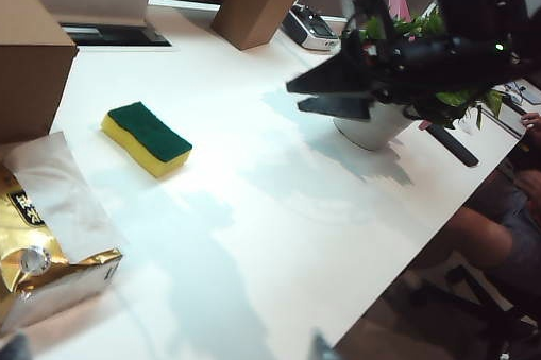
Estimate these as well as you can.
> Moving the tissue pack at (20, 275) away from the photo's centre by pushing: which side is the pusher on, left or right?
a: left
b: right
b
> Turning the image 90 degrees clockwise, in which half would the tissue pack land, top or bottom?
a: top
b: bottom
a
